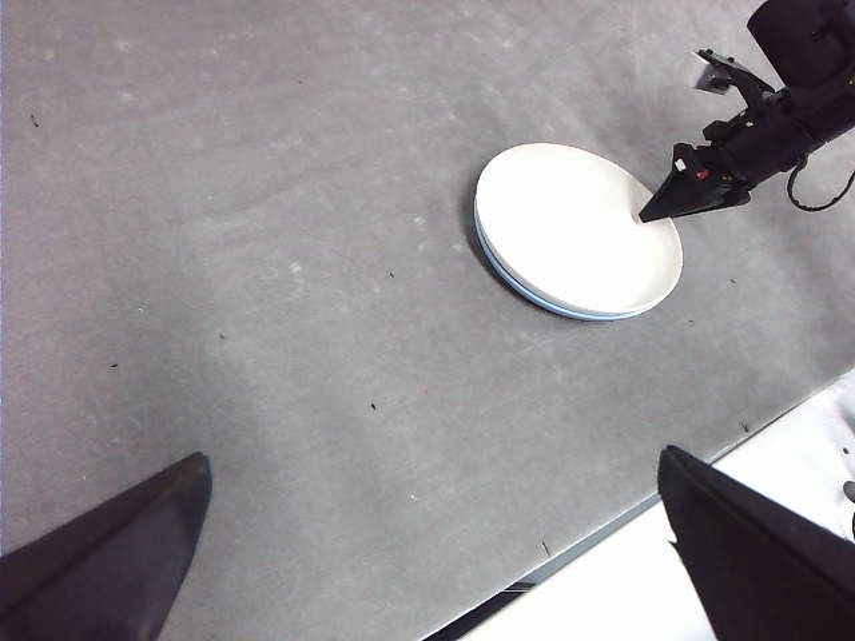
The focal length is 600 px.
Question: Would a ruler show the white plate as wider than 400 millimeters?
Answer: no

Question: depth of the white plate
Answer: 578 millimeters

